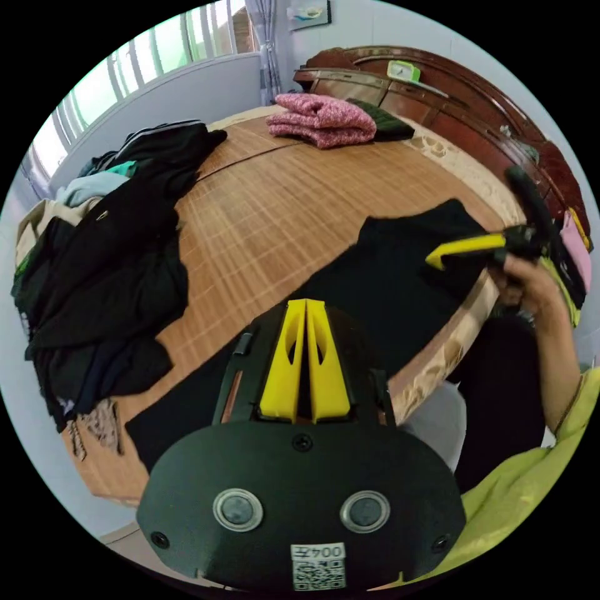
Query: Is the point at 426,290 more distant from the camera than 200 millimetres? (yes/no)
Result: yes
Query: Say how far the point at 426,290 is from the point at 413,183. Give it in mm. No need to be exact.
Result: 414 millimetres
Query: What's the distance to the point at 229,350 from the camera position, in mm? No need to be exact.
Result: 269 millimetres
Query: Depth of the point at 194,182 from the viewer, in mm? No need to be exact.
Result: 444 millimetres
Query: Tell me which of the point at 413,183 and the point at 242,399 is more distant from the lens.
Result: the point at 413,183
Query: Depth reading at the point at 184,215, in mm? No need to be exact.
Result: 396 millimetres
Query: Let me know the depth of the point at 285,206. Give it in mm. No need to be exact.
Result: 381 millimetres
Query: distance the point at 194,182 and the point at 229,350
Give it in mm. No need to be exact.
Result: 573 millimetres
